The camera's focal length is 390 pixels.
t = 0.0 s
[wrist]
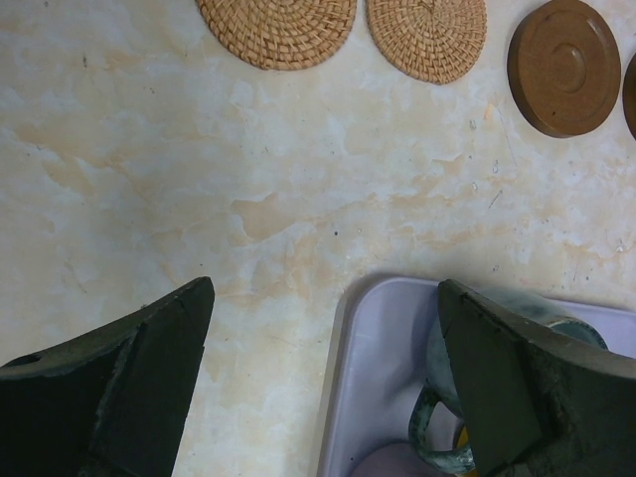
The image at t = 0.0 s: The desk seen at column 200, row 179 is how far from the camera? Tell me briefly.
Maybe 0.240 meters.
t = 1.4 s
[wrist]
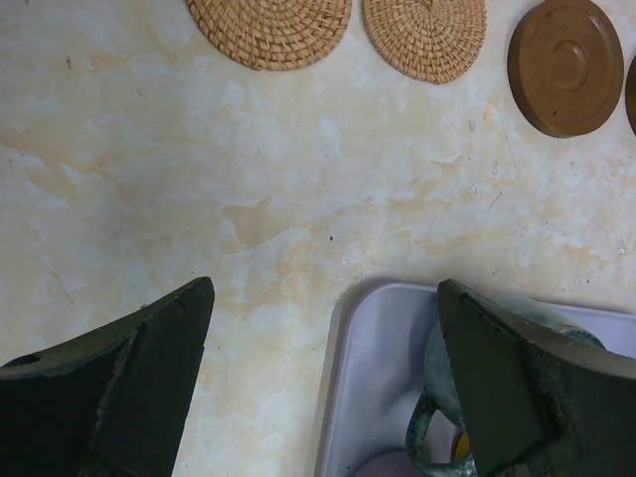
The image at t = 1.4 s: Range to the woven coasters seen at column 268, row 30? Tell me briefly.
0.237 meters.
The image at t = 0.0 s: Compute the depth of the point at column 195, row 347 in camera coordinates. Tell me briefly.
0.131 meters or so.
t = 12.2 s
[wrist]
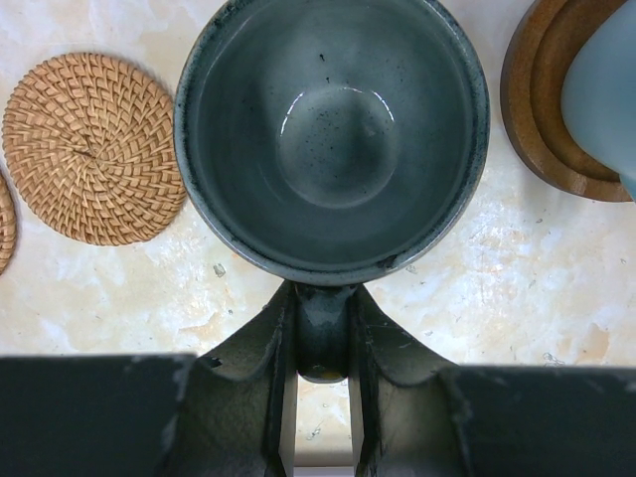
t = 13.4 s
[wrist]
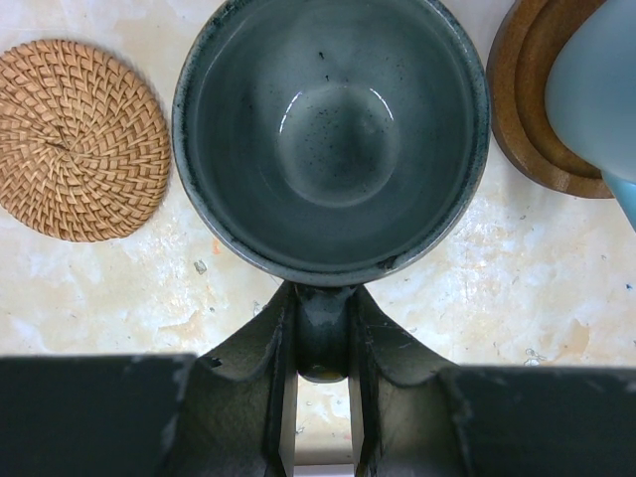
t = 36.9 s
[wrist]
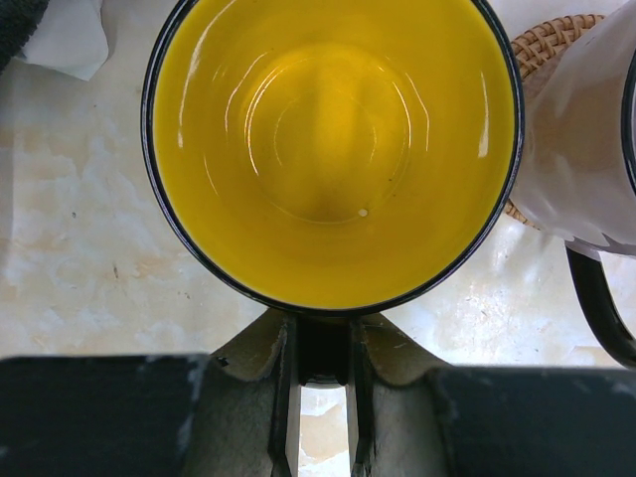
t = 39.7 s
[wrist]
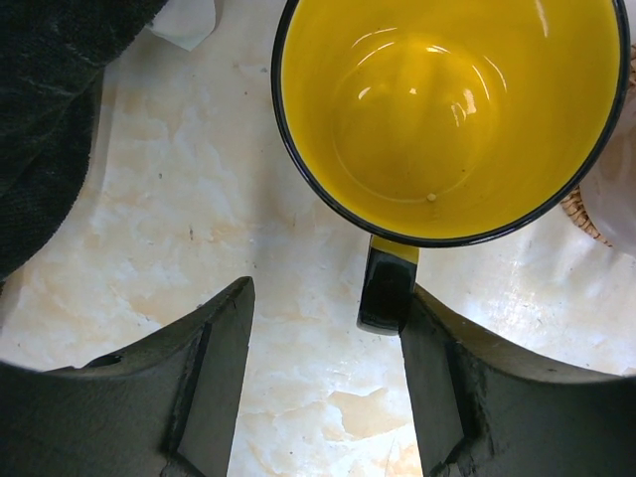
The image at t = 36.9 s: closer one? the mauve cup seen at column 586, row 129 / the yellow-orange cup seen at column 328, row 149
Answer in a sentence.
The mauve cup sits closer.
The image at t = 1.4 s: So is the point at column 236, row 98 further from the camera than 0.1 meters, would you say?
yep
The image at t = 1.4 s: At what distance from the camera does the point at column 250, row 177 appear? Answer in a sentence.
The point at column 250, row 177 sits about 0.243 meters away.
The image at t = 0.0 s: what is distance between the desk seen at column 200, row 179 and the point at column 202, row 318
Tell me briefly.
Around 0.125 meters, point to point.
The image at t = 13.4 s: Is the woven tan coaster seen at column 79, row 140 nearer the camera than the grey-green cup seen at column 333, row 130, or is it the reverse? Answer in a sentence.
The nearer one is the grey-green cup.
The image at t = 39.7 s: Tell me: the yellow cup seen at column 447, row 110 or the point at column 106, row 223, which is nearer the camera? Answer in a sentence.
The yellow cup seen at column 447, row 110 is nearer the lens.
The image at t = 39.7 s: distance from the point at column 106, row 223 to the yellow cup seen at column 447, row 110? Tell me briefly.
Straight line: 0.185 meters.
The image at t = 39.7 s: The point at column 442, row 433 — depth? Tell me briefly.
Close to 0.090 meters.
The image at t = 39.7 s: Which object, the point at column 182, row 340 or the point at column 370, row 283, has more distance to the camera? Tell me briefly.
The point at column 370, row 283.
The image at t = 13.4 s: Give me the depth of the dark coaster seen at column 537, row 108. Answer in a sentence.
The depth is 0.171 meters.
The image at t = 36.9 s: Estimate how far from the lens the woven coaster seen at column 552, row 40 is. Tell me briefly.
0.170 meters from the camera.
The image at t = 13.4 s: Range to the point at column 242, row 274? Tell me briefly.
0.207 meters or so.
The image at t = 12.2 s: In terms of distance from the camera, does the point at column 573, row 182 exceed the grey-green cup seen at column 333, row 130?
yep
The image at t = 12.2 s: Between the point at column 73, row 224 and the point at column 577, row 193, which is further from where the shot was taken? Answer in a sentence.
The point at column 73, row 224 is the farther one.
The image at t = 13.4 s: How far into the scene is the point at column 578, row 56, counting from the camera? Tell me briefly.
Maybe 0.140 meters.
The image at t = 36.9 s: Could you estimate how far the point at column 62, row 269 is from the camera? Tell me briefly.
0.194 meters from the camera.
